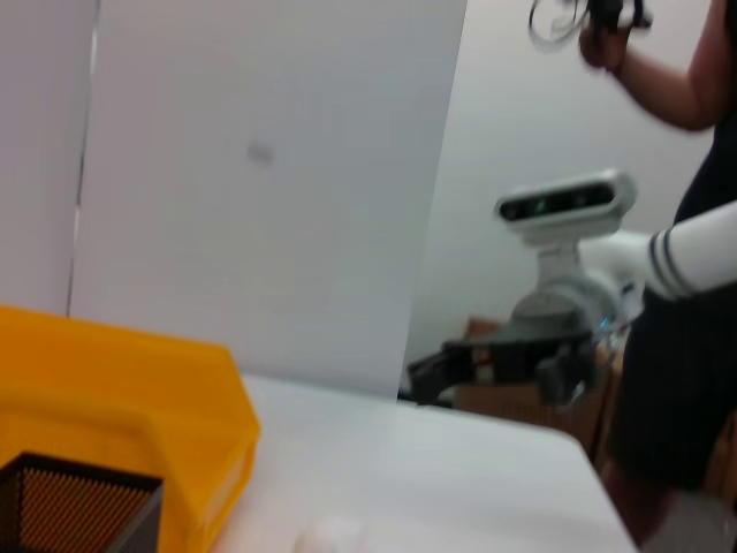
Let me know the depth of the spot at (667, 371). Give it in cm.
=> Roughly 124.2 centimeters
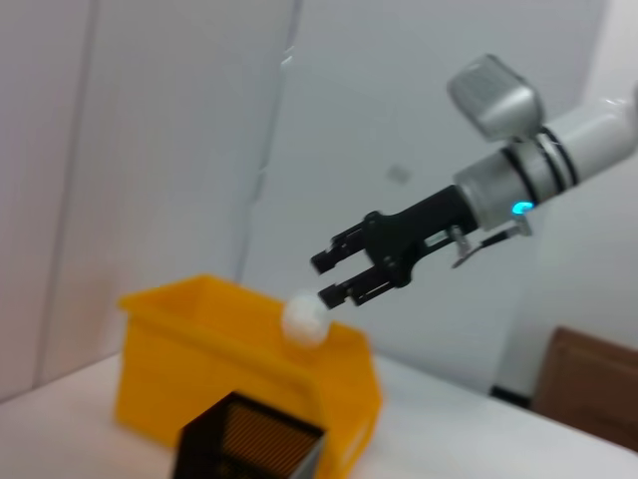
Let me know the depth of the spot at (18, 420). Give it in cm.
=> Roughly 51.0 centimeters
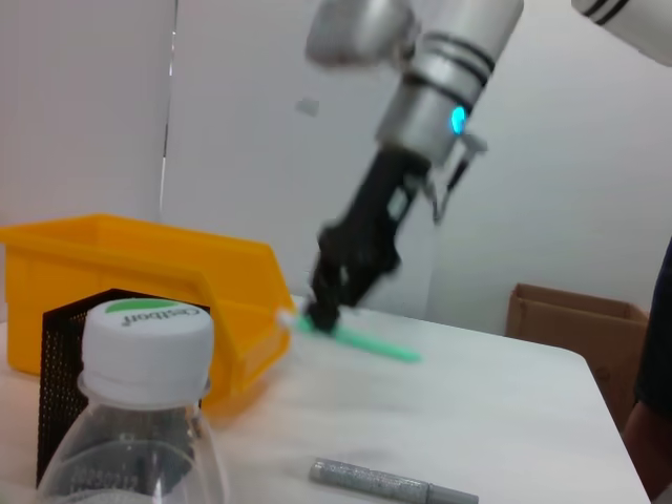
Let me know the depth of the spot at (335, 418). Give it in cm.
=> Roughly 52.7 centimeters
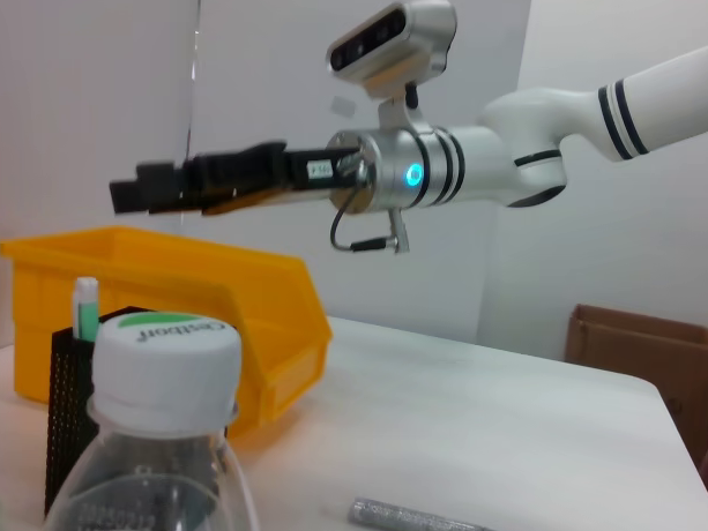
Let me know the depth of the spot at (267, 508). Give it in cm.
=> Roughly 42.4 centimeters
